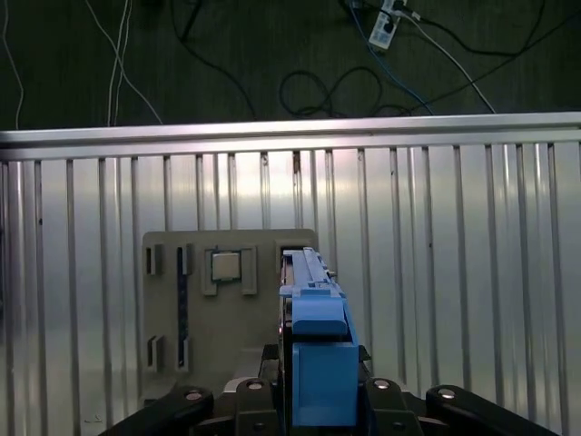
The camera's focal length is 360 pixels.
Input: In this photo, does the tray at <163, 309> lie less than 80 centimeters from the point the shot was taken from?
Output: Yep
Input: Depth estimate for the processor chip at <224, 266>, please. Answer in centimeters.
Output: Around 42.2 centimeters.
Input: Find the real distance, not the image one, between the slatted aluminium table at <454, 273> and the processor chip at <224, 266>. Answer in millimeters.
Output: Best guess: 281 millimeters.
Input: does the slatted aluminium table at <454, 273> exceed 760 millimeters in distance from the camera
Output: Nope
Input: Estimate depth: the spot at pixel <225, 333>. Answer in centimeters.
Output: 42.9 centimeters or so.
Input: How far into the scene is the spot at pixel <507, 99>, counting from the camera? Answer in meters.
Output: Around 1.318 meters.
